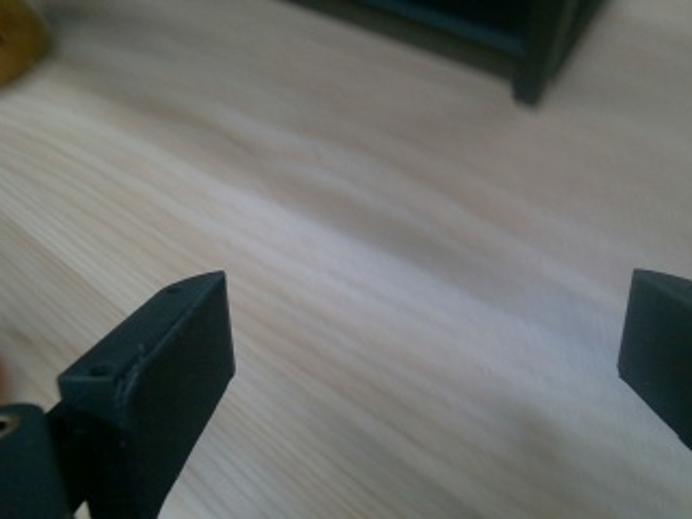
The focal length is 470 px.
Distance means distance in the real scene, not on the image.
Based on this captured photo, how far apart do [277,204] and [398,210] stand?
5.7cm

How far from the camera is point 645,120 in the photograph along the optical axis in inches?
8.99

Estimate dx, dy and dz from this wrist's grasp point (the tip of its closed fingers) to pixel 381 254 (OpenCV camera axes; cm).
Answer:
(-0.1, -0.9, 9.6)

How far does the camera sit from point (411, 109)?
25.0cm

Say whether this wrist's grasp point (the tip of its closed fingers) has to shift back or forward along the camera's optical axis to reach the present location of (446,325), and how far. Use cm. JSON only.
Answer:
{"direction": "forward", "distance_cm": 7.7}

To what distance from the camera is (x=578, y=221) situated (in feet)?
0.668

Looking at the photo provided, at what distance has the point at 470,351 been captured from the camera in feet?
0.600

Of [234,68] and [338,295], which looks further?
[234,68]

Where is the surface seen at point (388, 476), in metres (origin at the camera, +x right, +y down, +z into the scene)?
(0.015, 0.078, 0.166)

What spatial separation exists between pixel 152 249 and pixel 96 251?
2.7 centimetres

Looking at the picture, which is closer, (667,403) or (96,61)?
(667,403)

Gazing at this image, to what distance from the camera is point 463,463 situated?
0.542 feet

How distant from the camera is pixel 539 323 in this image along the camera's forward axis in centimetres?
18.5

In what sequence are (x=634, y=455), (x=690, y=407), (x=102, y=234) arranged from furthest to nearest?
(x=102, y=234) > (x=634, y=455) > (x=690, y=407)

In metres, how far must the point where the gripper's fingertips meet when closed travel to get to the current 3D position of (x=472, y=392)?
0.084

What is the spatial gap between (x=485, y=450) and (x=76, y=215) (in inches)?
8.43

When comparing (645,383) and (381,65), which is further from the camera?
(381,65)

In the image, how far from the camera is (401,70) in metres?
0.265

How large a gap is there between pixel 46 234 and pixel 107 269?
0.042 m

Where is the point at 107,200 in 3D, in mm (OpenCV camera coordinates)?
(-117, -29, 240)

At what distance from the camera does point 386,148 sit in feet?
0.780

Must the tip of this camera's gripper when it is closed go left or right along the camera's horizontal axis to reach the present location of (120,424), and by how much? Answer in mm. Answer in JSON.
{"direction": "left", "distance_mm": 46}

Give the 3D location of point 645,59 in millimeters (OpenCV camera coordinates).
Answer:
(168, -112, 250)

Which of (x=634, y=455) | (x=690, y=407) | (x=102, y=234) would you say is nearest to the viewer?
(x=690, y=407)

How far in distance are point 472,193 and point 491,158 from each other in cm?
2.4

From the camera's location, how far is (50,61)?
0.997 ft

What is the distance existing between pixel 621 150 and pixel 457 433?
15.9cm
